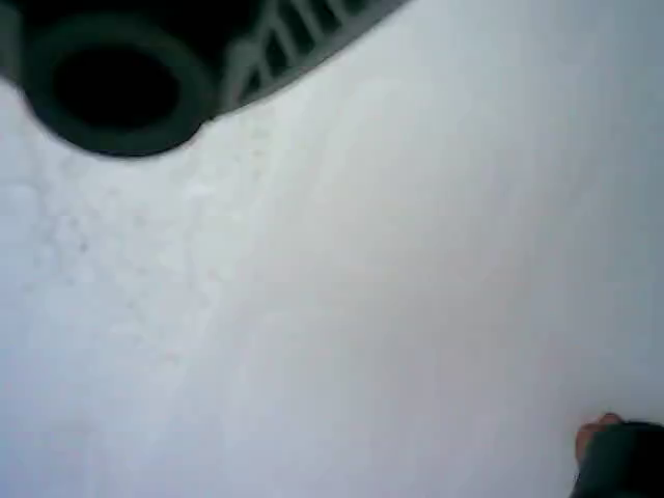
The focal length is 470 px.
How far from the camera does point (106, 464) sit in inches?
10.06

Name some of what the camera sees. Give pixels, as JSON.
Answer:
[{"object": "black sleeve", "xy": [117, 91]}]

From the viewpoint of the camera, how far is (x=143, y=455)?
257mm

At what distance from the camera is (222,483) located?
25.7 cm
